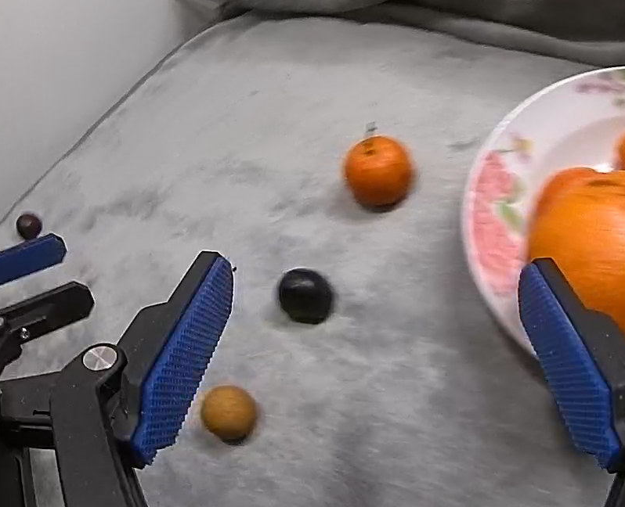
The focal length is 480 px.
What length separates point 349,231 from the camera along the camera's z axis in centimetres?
25.2

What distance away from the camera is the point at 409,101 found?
0.954 feet

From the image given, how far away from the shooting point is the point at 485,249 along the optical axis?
0.184 metres

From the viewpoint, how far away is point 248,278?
10.12 inches

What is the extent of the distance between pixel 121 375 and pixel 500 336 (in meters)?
0.156

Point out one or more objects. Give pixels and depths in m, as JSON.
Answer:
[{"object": "dark plum", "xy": [304, 295], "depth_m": 0.219}, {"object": "dark red fruit", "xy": [28, 224], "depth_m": 0.347}, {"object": "small brown fruit", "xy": [228, 412], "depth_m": 0.192}, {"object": "loose mandarin", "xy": [378, 172], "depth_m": 0.236}, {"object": "floral plate", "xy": [494, 223], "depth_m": 0.193}]

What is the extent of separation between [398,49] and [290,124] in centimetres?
9.8

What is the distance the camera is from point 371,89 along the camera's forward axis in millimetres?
310

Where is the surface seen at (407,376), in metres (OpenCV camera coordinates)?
(0.038, 0.053, 0.195)

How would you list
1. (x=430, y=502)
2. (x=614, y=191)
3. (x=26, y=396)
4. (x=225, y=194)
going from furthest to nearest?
(x=225, y=194)
(x=430, y=502)
(x=614, y=191)
(x=26, y=396)

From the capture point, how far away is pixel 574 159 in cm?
20.9

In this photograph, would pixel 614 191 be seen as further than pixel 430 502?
No

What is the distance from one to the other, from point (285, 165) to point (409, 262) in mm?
112

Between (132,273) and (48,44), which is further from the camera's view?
(48,44)

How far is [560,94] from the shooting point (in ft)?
0.695

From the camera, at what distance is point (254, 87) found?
0.362 m

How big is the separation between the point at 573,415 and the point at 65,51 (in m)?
0.467

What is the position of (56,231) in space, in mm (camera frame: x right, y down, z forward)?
(-201, -7, 343)
